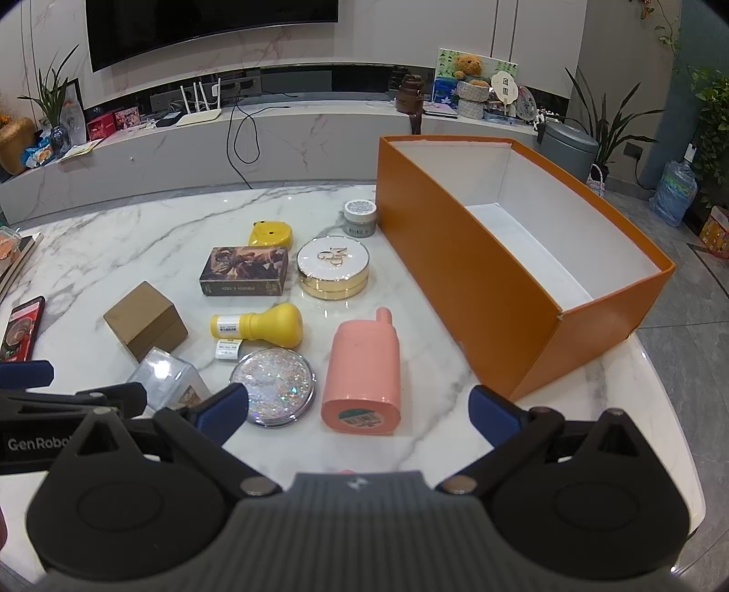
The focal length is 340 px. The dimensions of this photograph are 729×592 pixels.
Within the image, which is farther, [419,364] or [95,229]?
[95,229]

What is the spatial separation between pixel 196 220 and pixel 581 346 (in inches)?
19.69

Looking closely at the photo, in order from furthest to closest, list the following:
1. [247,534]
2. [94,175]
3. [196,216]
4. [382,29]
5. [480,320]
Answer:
[94,175] → [382,29] → [196,216] → [480,320] → [247,534]

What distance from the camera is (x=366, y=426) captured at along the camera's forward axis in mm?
236

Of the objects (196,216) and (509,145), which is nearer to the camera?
(509,145)

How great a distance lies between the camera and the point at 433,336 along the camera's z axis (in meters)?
0.317

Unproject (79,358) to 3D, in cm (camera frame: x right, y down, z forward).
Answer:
(-30.5, 5.6, 27.5)

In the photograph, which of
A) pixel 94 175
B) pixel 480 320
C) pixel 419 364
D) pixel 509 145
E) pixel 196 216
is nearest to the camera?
pixel 480 320

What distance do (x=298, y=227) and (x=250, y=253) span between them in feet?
0.324

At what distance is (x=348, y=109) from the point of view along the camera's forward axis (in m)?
1.248

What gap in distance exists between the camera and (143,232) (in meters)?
0.434

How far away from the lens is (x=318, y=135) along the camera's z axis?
4.145 feet

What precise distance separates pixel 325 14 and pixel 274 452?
1491mm

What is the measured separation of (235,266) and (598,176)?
5.527ft

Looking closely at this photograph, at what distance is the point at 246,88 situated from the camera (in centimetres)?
126.6

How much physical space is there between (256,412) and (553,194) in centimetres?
42.5

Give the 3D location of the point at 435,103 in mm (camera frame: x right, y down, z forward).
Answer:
(345, -938, 1348)

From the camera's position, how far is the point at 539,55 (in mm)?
1142

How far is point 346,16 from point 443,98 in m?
0.594

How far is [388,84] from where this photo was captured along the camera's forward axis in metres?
1.396

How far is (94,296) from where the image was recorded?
0.339 meters

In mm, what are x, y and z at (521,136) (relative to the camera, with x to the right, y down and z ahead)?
(709, -751, 1249)

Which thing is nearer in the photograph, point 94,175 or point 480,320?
point 480,320
